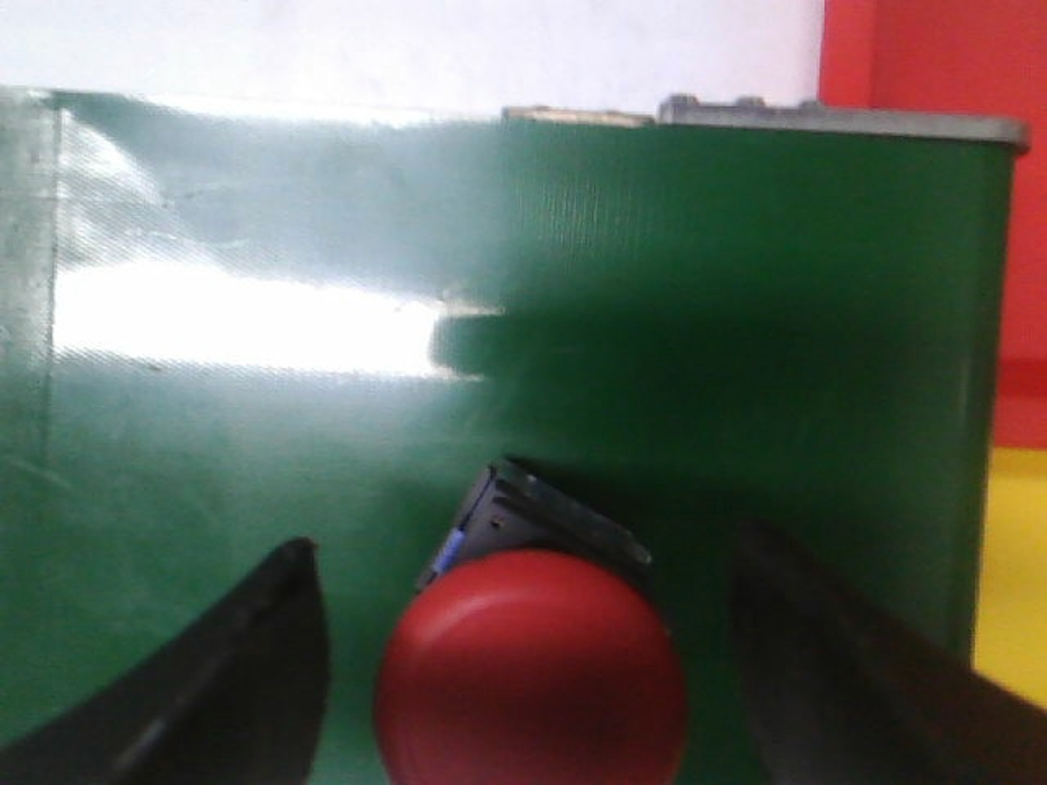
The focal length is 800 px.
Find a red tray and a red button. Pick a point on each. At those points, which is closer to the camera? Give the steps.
Red tray: pixel (949, 58), depth ~ 23.8 cm
Red button: pixel (534, 687), depth ~ 10.2 cm
Compare the depths: 10.2 < 23.8
Closer: red button
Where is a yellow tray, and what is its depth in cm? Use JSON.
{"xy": [1018, 571], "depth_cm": 23.9}
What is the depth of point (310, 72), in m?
0.237
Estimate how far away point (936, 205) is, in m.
0.170
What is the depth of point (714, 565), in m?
0.171
